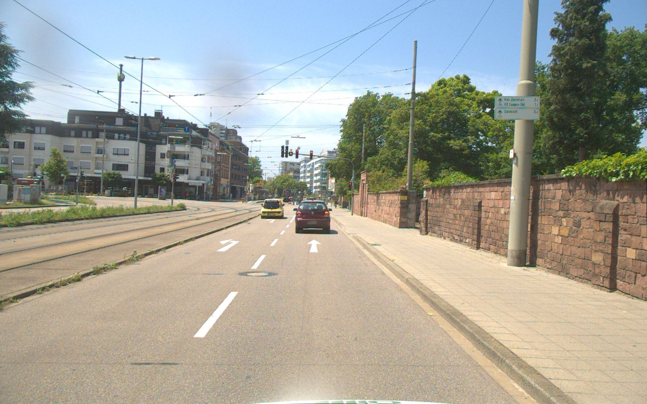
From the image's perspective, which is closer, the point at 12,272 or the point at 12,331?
the point at 12,331

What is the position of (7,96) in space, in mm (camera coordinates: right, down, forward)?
(-30822, -9364, 52187)

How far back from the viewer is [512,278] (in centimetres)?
991

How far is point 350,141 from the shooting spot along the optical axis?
6592 centimetres

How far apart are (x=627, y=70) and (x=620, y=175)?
121 feet

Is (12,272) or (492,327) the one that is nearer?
(492,327)

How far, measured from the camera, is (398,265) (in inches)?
460

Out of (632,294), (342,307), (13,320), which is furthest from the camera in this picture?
(632,294)

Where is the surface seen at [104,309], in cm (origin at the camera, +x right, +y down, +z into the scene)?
(-298, 139, 721)

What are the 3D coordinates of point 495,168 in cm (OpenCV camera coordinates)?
(1521, -266, 4964)

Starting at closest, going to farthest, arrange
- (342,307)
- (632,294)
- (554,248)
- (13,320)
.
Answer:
(13,320) < (342,307) < (632,294) < (554,248)

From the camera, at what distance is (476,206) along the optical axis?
650 inches

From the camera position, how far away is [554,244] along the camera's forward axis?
1131 cm

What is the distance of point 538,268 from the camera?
11.3m

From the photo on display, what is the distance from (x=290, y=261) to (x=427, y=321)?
21.4ft

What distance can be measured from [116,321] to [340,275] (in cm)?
497

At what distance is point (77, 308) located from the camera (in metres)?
7.24

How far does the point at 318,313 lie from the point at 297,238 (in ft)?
44.3

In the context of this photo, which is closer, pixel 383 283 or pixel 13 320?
pixel 13 320

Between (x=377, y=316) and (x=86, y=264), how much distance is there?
22.8 feet

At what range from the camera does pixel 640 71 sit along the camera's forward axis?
41181 millimetres

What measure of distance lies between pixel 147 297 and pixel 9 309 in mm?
1784

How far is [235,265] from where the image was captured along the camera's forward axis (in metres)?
12.0
